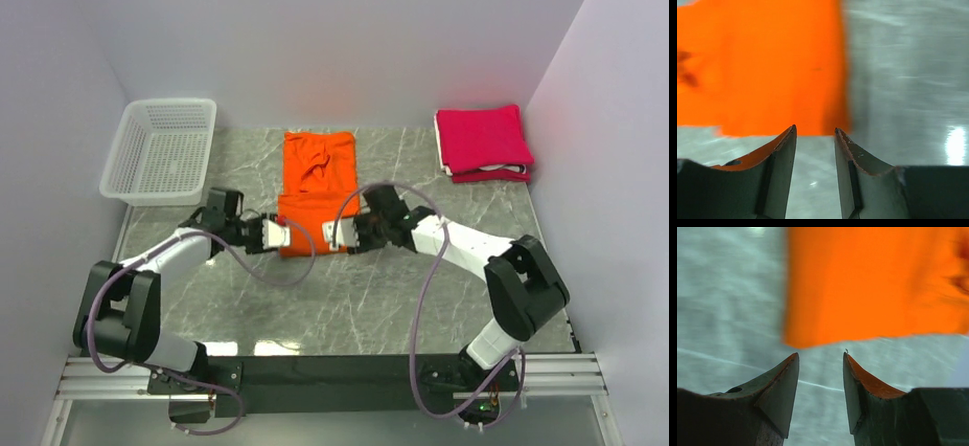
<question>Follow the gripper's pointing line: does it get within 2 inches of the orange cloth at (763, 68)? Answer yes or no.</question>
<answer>No</answer>
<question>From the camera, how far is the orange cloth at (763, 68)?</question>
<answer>The estimated depth of the orange cloth at (763, 68) from the camera is 9.6 inches.</answer>
